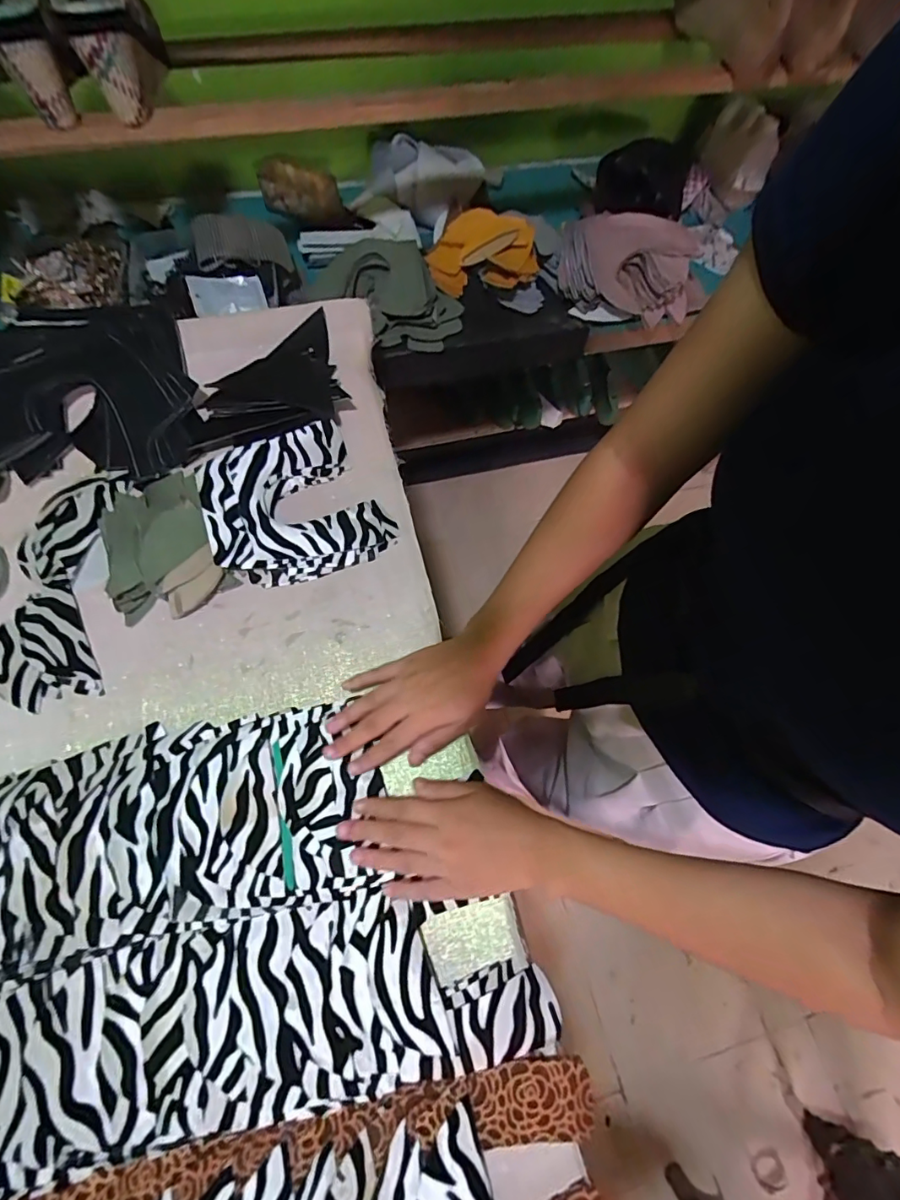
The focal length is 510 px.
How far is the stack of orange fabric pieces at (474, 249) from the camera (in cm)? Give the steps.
Opposite edges: (426, 255), (537, 255)
Physical span ~ 17.5 cm
Span in pixels = 537 - 426 = 111 px
Distance = focal length * physical span / span in pixels = 510 * 17.5 / 111 = 80.4 cm
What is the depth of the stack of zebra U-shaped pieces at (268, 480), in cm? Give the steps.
Opposite edges: (213, 558), (378, 504)
Physical span ~ 17.7 cm
Span in pixels = sqrt((378 - 213)**2 + (558 - 504)**2) = 174 px
Distance = focal length * physical span / span in pixels = 510 * 17.7 / 174 = 51.9 cm
